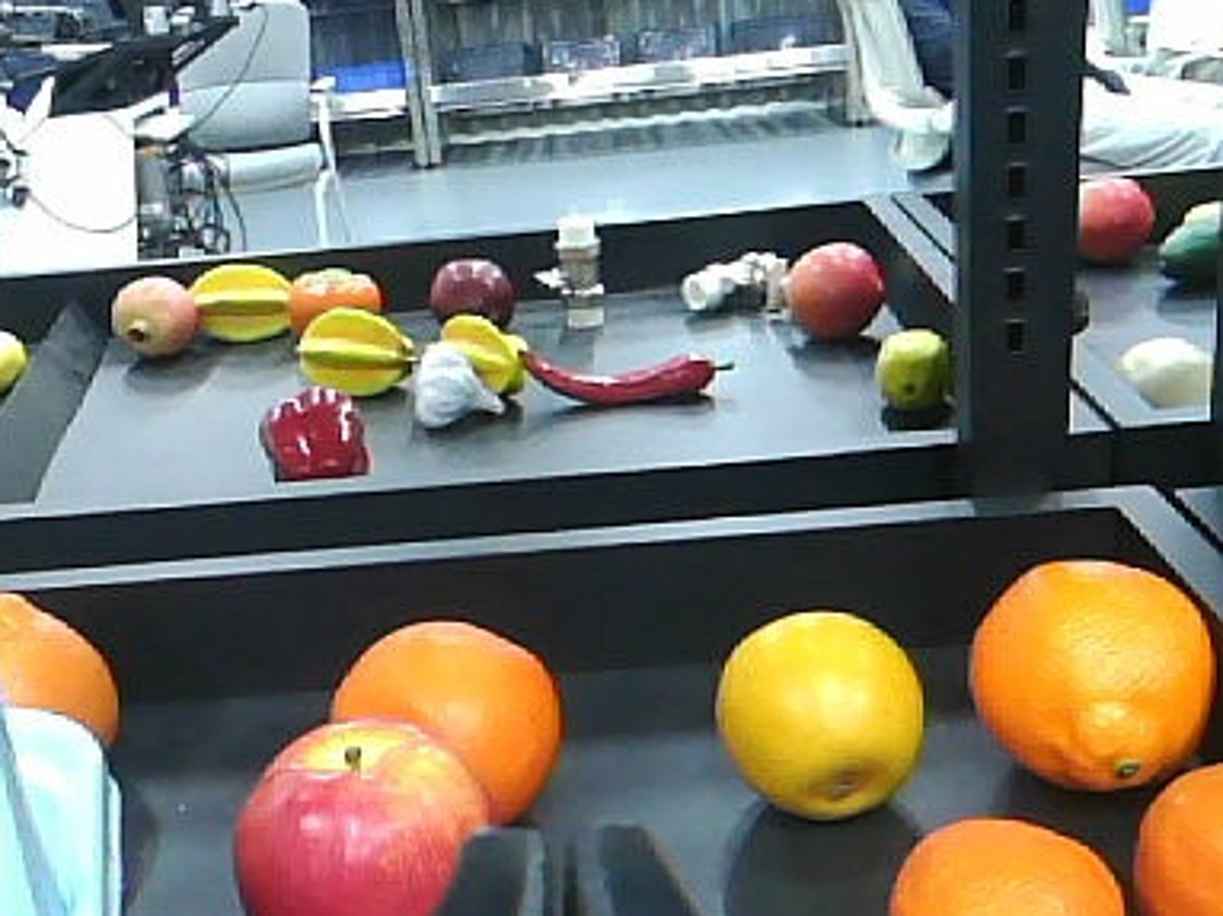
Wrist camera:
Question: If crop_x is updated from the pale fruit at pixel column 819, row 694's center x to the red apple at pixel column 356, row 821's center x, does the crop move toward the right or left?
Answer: Left.

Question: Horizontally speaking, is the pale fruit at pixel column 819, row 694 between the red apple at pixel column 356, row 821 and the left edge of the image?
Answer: No.

